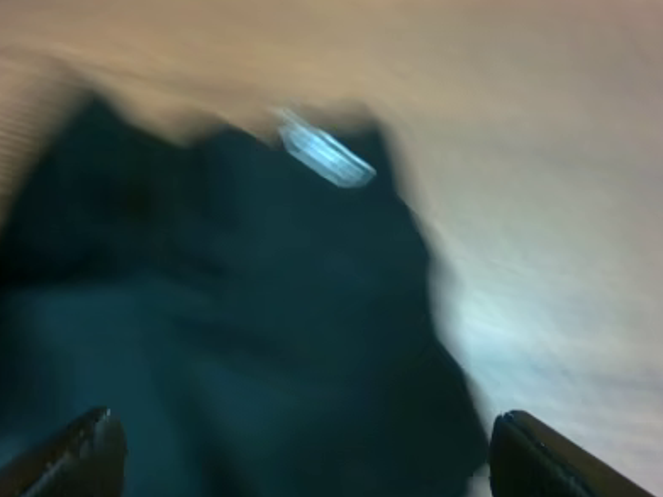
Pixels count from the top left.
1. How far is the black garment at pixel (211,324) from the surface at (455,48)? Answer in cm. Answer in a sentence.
The distance separating the black garment at pixel (211,324) and the surface at (455,48) is roughly 20.0 cm.
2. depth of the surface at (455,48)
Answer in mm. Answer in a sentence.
The range from the camera to the surface at (455,48) is 307 mm.
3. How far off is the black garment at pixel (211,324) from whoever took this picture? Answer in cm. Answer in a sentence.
From the viewpoint of this photo, the black garment at pixel (211,324) is 27.0 cm away.
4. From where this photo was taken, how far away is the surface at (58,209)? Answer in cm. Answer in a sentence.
The camera sees the surface at (58,209) at a depth of 30.1 cm.
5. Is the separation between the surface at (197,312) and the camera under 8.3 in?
No
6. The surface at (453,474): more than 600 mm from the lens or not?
No
